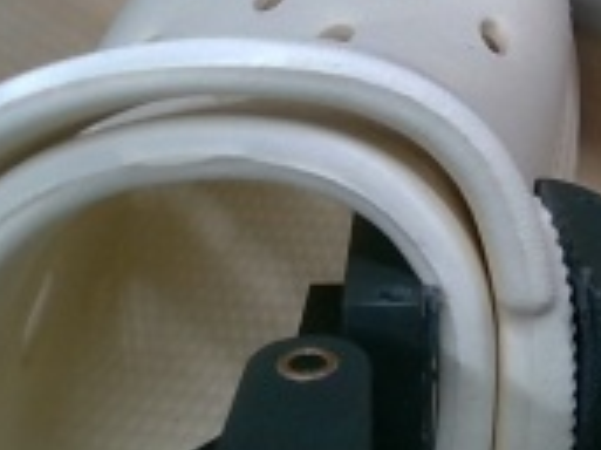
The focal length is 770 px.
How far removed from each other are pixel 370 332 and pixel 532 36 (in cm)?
7.1

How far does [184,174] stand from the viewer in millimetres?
83

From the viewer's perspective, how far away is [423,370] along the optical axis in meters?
0.077

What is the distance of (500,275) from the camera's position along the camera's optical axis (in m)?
0.078

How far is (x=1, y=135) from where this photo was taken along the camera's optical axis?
8.2cm

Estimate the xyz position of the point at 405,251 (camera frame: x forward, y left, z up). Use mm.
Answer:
(81, -11, -3)

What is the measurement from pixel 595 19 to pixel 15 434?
16.2 centimetres

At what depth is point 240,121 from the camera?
81 millimetres

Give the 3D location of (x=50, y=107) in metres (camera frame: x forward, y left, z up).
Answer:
(0.081, 0.025, 0.012)

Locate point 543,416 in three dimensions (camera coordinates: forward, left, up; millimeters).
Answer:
(76, -25, -20)

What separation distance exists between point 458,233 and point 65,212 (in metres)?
0.042

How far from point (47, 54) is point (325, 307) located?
195 mm

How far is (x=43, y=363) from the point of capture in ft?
0.436

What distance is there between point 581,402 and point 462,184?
26 millimetres

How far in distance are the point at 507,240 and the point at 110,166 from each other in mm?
42

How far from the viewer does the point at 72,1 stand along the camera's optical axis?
0.262 m

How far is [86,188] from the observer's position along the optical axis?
84 millimetres

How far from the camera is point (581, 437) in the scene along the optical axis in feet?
0.250
